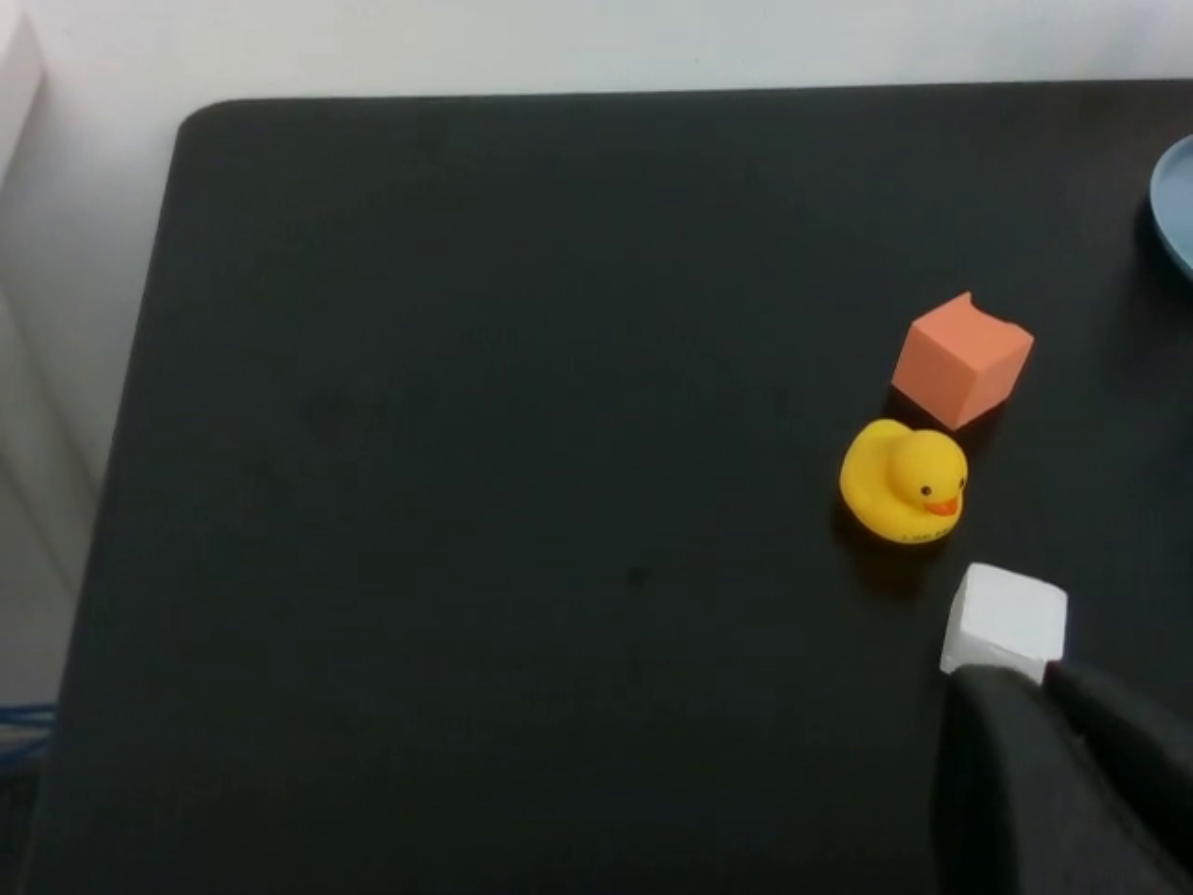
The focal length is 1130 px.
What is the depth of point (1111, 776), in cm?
9.5
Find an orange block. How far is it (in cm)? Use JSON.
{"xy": [962, 358], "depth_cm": 50.4}
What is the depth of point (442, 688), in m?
0.414
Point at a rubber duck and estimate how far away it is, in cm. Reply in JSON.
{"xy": [901, 474], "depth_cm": 46.2}
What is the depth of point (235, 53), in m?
0.671
